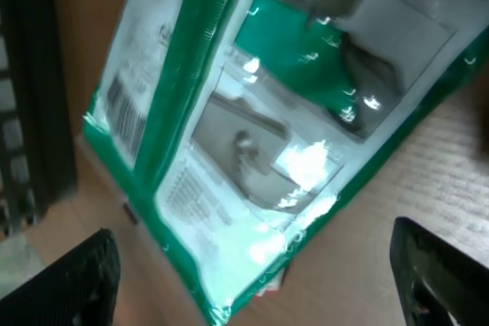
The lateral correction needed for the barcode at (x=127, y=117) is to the left.
